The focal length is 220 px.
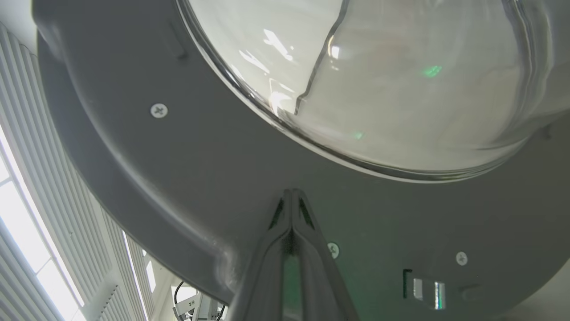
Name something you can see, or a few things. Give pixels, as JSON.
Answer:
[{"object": "door", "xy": [178, 178]}]

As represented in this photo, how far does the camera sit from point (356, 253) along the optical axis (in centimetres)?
9.3
